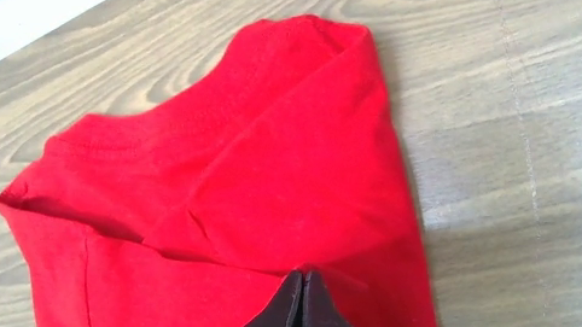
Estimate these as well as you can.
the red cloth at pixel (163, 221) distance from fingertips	0.12m
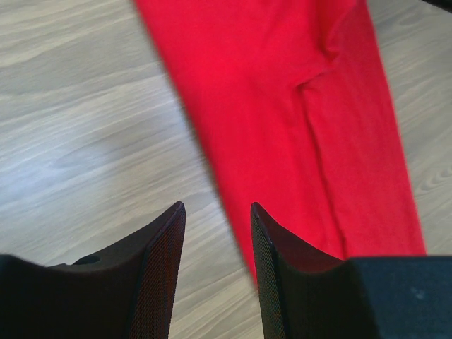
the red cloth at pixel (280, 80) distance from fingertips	0.17m
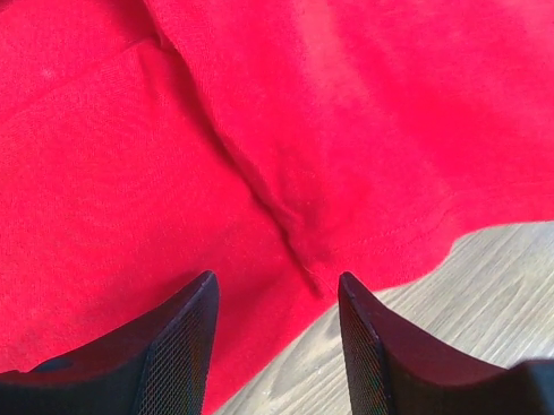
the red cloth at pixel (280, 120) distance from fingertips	0.05m
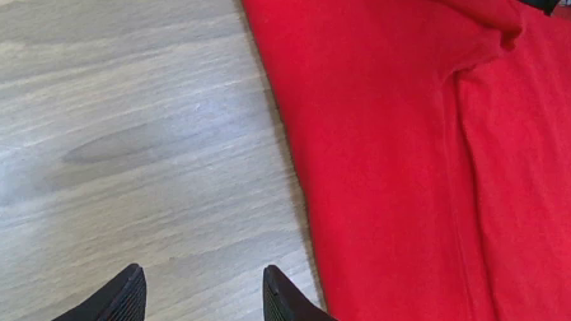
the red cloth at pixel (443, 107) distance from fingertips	0.23m
